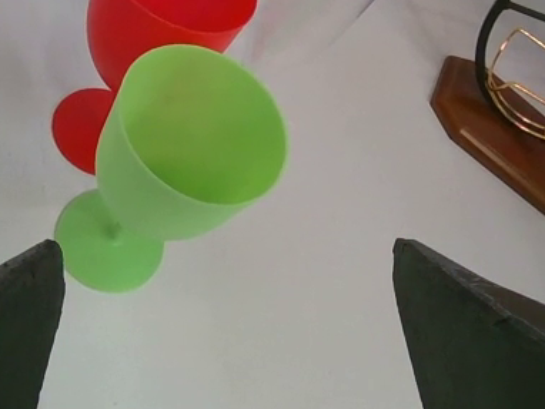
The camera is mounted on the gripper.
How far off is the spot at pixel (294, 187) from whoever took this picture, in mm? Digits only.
478
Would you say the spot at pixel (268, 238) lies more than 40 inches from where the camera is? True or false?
false
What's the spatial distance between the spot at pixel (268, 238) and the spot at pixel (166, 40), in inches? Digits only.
8.4
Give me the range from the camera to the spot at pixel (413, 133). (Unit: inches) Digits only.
23.0
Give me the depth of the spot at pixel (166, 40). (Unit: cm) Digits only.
26.6
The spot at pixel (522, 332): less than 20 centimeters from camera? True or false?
true
